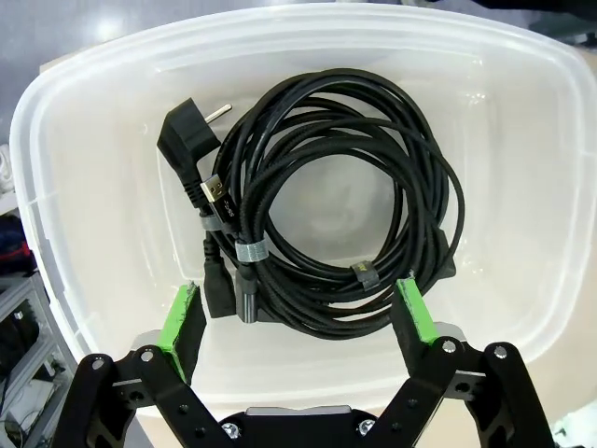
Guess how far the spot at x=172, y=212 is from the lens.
The spot at x=172, y=212 sits about 0.244 m away.

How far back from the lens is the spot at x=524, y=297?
Looks like 0.216 m.

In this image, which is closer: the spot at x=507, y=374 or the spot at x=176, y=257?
I'd say the spot at x=507, y=374.

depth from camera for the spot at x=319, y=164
Roughly 0.238 m from the viewpoint.

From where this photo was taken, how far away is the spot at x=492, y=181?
That's 0.247 m.

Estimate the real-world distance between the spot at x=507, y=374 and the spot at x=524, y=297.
About 0.174 m, straight-line.

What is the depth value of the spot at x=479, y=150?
The camera is 0.242 m from the spot at x=479, y=150.

